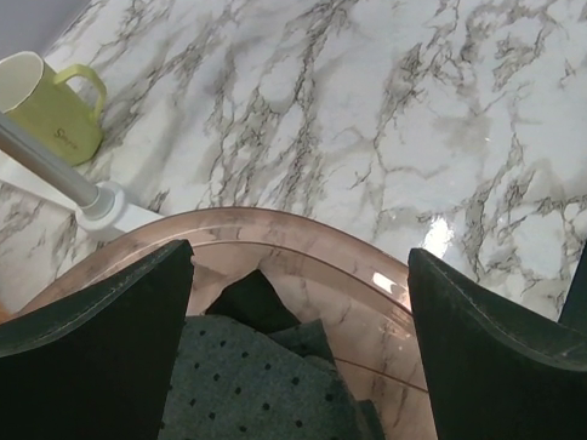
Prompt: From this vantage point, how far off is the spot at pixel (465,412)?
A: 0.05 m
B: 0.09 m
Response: B

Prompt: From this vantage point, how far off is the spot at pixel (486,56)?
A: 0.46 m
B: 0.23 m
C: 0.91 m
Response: A

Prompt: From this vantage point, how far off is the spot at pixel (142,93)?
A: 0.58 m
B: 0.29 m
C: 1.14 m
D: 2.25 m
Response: A

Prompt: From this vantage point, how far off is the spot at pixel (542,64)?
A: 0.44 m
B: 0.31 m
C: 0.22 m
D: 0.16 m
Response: A

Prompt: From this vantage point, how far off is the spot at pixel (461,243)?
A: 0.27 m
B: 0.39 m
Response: B

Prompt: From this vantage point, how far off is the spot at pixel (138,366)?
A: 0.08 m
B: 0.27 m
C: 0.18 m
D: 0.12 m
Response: D

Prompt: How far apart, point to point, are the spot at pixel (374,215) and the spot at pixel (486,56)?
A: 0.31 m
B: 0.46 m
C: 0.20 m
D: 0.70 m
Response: C

